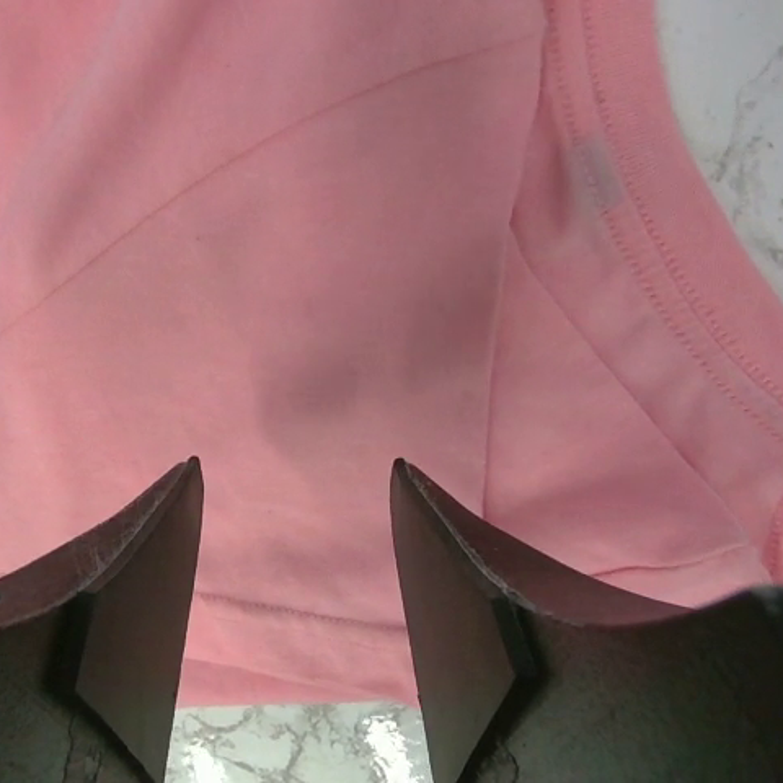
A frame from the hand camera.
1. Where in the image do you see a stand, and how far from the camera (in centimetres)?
I'd need a view that shows the stand, and this one doesn't.
